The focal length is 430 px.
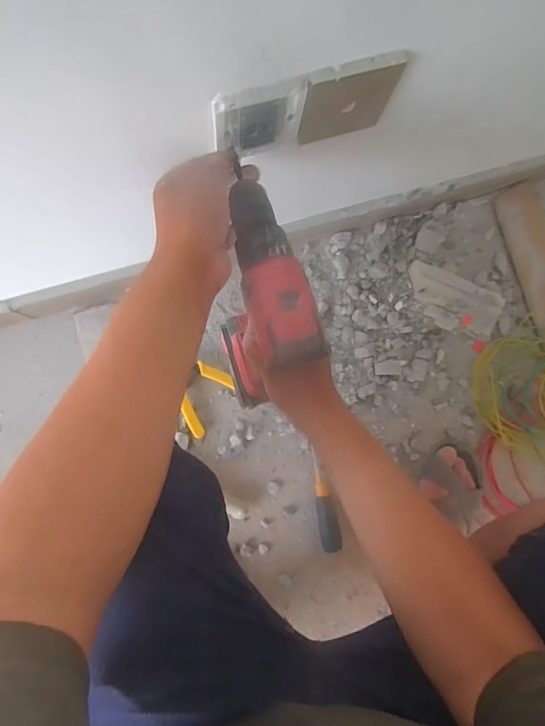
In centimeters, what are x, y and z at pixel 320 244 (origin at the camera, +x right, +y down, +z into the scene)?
(8.0, -19.9, 71.7)

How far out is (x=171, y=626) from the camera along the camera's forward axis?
31.7cm

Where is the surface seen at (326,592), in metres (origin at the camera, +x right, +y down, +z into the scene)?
(0.086, 0.367, 0.682)

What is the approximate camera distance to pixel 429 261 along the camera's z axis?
0.74 m

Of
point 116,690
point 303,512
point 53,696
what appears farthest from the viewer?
point 303,512

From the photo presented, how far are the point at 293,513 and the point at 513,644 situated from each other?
0.42m

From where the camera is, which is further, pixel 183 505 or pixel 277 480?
pixel 277 480

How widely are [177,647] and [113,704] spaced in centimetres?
5.2

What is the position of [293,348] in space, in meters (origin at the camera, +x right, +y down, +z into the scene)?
(0.017, -0.011, 0.337)

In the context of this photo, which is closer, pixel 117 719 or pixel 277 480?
pixel 117 719

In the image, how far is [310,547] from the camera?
69.2cm

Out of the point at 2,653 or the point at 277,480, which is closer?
the point at 2,653

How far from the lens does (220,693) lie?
12.87 inches

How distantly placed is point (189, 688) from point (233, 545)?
362 mm

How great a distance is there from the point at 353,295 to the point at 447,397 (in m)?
0.24

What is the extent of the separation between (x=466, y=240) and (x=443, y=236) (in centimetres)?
4.0

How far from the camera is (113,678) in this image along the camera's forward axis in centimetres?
29.4

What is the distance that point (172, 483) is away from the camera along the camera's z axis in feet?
1.12

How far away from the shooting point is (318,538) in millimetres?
692

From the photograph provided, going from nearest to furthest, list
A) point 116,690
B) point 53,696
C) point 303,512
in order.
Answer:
1. point 53,696
2. point 116,690
3. point 303,512

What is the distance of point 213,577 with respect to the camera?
0.35 metres

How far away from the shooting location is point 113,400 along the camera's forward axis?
263mm

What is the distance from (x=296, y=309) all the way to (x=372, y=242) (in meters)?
0.45
